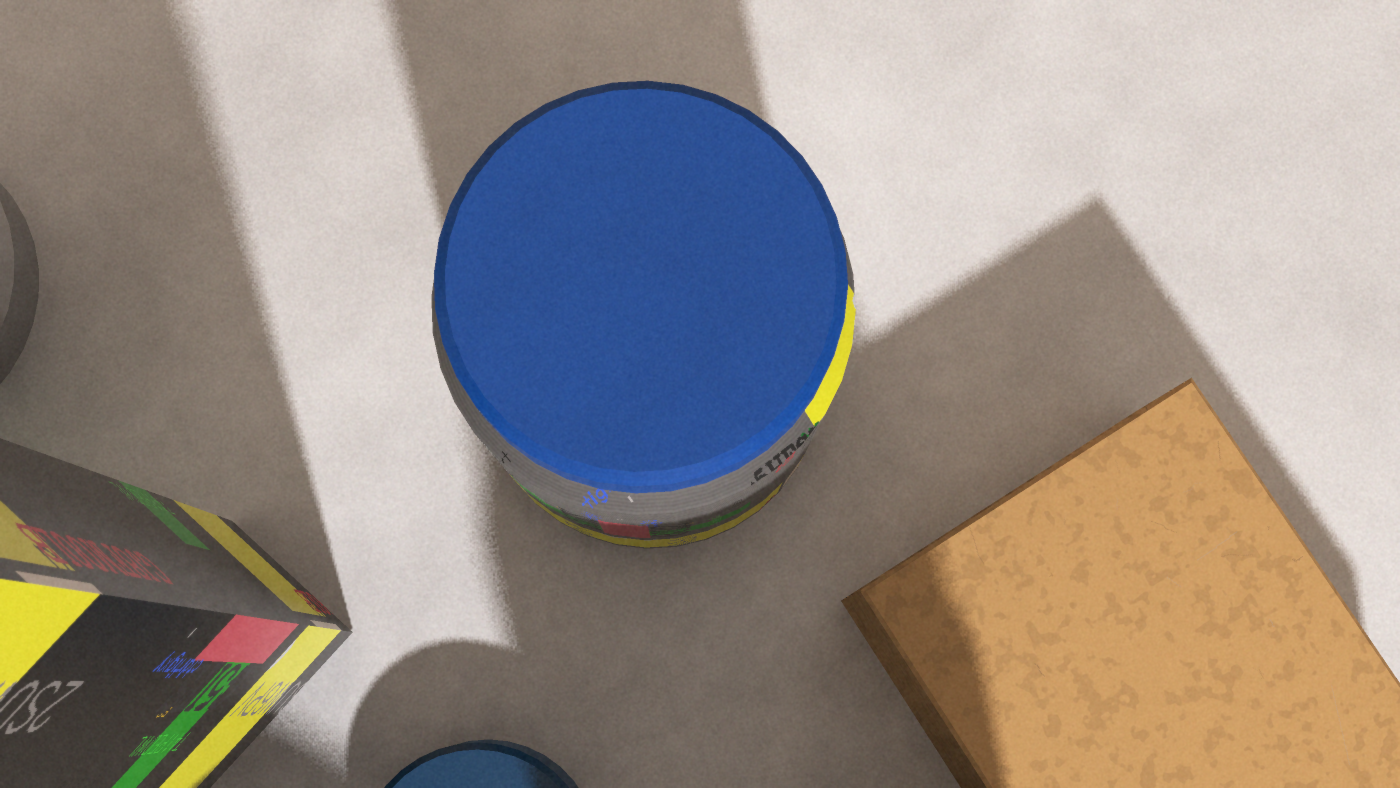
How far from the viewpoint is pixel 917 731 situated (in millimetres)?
380

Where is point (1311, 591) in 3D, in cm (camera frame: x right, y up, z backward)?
(11.3, -3.6, -34.1)

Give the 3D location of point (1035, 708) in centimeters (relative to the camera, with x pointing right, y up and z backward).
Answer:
(6.1, -5.7, -33.8)

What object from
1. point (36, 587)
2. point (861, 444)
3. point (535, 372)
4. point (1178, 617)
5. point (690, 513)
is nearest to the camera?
point (36, 587)

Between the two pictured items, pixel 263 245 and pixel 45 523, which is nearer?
pixel 45 523

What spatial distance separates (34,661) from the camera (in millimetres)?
215

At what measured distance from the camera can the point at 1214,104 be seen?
0.402 metres

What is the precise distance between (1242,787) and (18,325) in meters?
0.260

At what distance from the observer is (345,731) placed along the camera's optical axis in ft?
1.245

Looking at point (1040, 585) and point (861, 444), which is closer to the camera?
point (1040, 585)

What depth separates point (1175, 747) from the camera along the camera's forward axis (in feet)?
1.104

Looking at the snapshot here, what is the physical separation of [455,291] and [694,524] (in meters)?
0.072

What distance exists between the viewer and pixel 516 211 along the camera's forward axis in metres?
0.291

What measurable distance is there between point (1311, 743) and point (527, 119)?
0.593 ft

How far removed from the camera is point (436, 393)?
15.38 inches

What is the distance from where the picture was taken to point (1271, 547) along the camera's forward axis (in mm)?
342

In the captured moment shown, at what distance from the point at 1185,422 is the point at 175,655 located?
7.36 inches
